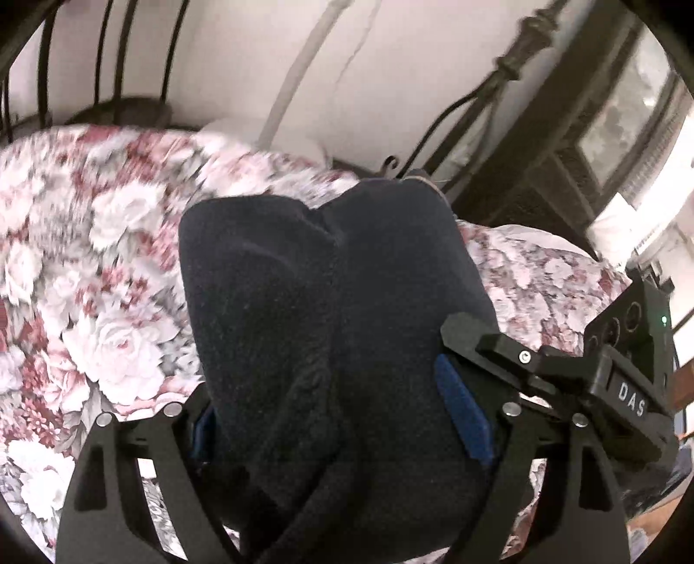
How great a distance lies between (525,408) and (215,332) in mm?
110

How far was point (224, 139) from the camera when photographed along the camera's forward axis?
11.80 inches

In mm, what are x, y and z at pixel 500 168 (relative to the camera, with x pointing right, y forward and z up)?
(468, 639, 344)

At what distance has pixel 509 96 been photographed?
22.68 inches

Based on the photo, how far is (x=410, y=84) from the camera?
544 mm

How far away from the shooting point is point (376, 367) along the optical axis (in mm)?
101

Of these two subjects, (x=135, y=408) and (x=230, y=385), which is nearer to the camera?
(x=230, y=385)

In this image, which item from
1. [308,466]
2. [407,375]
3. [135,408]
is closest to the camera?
[308,466]

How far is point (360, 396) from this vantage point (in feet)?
0.31

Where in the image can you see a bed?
[109, 269]

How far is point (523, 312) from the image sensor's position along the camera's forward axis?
448 mm

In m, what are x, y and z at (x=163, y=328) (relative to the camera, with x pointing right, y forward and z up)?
(-0.165, 0.204, -0.040)

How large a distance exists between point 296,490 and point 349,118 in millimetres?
752

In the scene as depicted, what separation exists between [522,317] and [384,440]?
0.49m

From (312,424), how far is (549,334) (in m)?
0.62

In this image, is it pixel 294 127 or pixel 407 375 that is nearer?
pixel 407 375

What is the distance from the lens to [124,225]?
7.99 inches

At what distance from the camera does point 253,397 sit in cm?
7.7

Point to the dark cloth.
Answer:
(330, 313)
